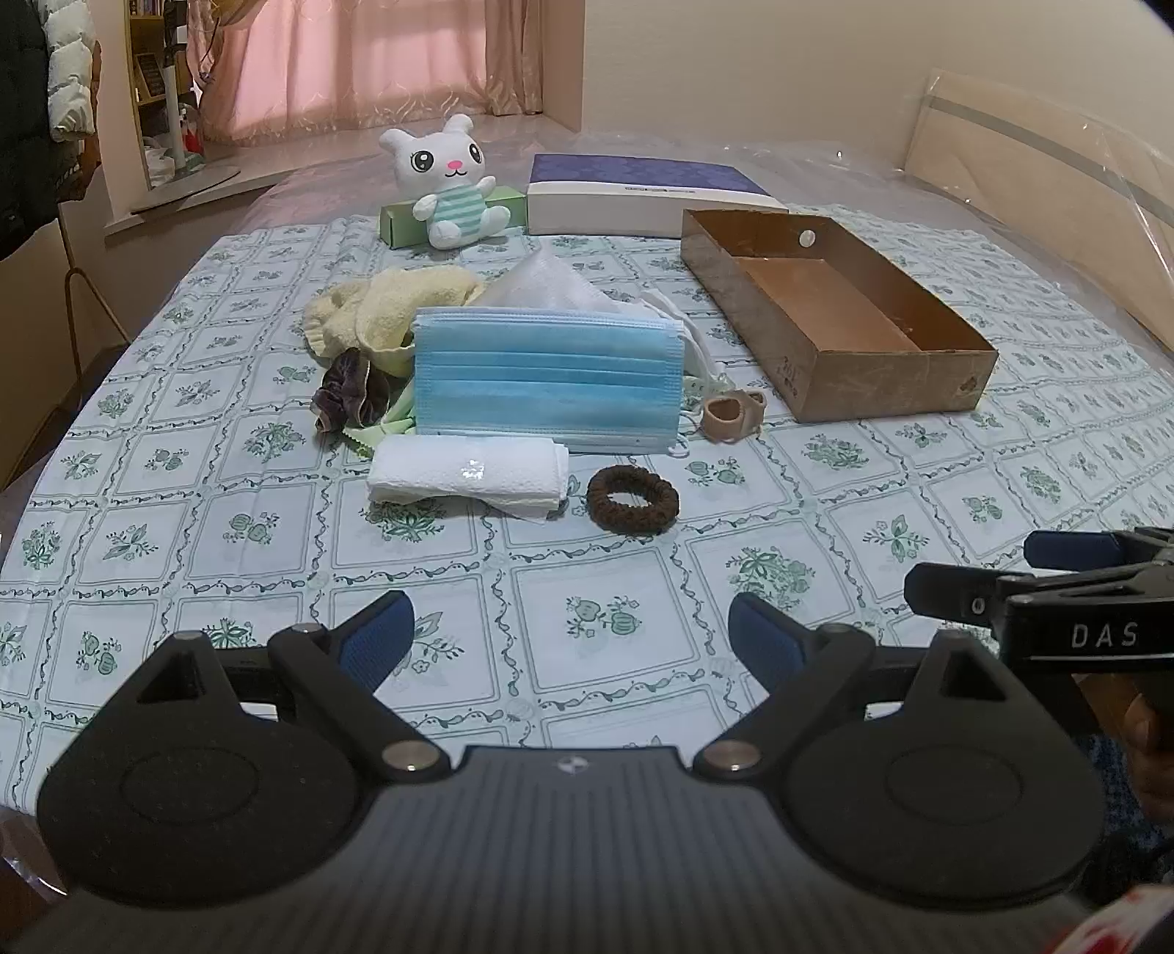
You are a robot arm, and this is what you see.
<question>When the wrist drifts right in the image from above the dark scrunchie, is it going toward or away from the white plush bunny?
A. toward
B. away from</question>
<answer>B</answer>
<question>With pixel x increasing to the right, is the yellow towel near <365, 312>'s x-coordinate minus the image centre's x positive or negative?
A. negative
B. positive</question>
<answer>A</answer>
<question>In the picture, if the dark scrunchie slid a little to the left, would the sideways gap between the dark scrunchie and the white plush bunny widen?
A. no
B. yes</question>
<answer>A</answer>
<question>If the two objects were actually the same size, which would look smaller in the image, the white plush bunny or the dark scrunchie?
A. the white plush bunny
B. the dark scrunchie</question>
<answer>A</answer>
